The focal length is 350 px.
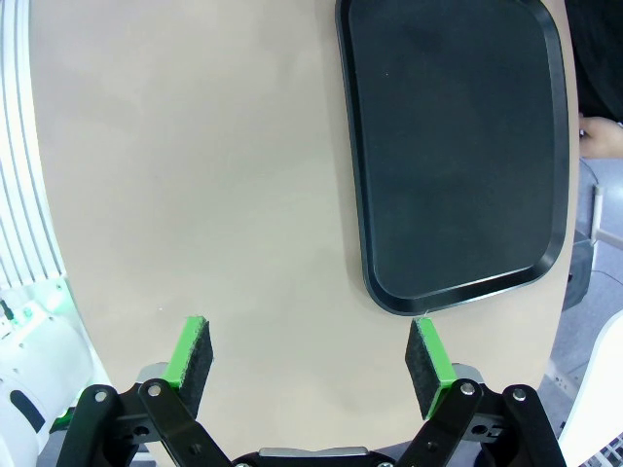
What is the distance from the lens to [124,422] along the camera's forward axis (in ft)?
0.262

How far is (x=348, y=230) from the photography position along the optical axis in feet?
1.072

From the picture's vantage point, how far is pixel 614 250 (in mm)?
1505

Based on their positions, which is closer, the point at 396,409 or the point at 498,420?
the point at 498,420

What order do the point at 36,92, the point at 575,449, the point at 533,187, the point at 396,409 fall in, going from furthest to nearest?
the point at 575,449 > the point at 396,409 > the point at 533,187 > the point at 36,92

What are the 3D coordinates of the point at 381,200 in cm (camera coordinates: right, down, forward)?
(6.3, -3.8, 31.9)

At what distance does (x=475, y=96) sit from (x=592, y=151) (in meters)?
0.283

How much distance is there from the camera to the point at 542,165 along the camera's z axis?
334mm

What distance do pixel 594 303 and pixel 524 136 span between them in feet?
6.658

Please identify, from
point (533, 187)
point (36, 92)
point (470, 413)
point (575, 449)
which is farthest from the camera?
point (575, 449)

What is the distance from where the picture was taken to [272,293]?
33.4 centimetres

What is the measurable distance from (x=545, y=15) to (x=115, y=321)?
22.71 inches

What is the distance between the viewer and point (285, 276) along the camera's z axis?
0.331 m

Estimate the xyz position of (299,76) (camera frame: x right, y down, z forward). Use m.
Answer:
(-0.011, -0.141, 0.278)

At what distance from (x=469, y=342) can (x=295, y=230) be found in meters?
0.262

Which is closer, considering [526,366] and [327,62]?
[327,62]

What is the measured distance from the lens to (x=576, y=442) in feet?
1.980

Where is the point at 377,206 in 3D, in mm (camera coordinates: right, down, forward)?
(59, -32, 320)

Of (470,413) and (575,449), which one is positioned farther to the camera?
(575,449)

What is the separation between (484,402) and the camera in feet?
0.286

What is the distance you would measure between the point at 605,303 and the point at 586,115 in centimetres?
202.3

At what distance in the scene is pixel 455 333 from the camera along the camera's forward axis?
385mm

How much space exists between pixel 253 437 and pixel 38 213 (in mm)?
425
